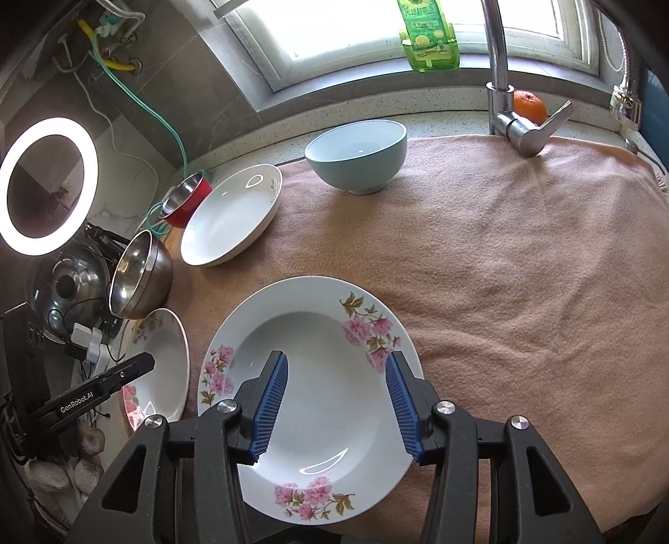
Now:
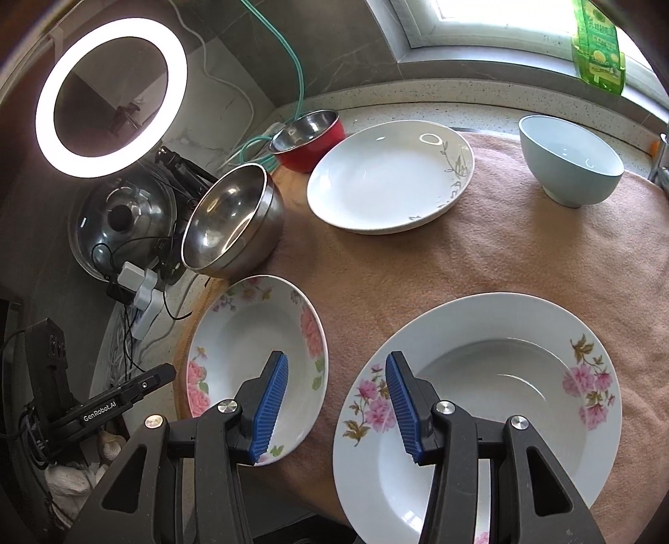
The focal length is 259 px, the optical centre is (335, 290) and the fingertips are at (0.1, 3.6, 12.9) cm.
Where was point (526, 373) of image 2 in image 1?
[318, 336]
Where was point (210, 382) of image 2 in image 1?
[139, 396]
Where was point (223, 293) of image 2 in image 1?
[137, 329]
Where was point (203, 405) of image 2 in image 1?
[136, 413]
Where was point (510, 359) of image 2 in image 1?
[301, 328]
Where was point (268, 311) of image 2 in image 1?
[165, 335]
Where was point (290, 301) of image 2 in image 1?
[172, 323]
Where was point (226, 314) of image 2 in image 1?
[142, 344]
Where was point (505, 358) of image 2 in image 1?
[297, 328]
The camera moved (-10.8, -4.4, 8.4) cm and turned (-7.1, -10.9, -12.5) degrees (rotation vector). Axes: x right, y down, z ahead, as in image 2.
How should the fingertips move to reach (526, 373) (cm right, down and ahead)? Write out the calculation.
Match in image 1: (318, 336)
Lens distortion: too large to triangulate
Estimated depth ≈ 13.1 cm
Right of the camera ≈ 12.7 cm
Down from the camera ≈ 5.5 cm
From the fingertips = (right, down, depth) − fingertips = (12.7, 5.5, 13.1) − (0.1, 3.6, 12.9) = (12.6, 1.9, 0.2) cm
If I closed now, would that point be between the fingertips? no
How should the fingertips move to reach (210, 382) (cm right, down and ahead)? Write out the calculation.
Match in image 1: (139, 396)
Lens distortion: too large to triangulate
Estimated depth ≈ 24.4 cm
Right of the camera ≈ -13.5 cm
Down from the camera ≈ 9.9 cm
From the fingertips = (right, down, depth) − fingertips = (-13.5, 9.9, 24.4) − (0.1, 3.6, 12.9) = (-13.6, 6.3, 11.5) cm
If I closed now, would that point be between the fingertips? no
